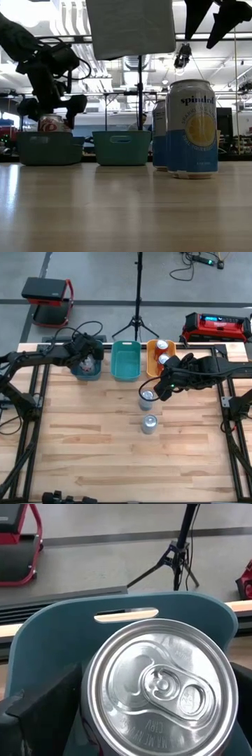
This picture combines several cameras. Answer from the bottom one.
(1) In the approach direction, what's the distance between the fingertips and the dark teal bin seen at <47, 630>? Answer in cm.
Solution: 4.5
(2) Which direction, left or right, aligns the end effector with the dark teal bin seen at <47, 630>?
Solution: left
